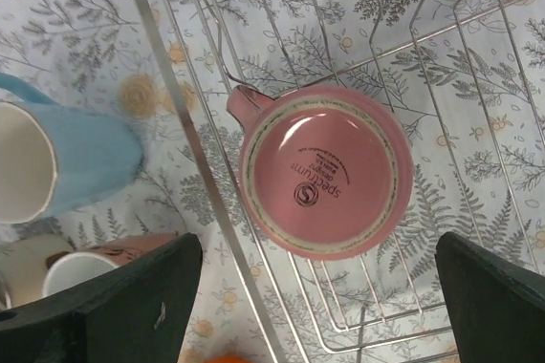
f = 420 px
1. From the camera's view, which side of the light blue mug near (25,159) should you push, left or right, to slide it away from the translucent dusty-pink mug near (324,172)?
right
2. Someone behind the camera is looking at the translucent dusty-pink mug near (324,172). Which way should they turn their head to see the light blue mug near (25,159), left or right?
left
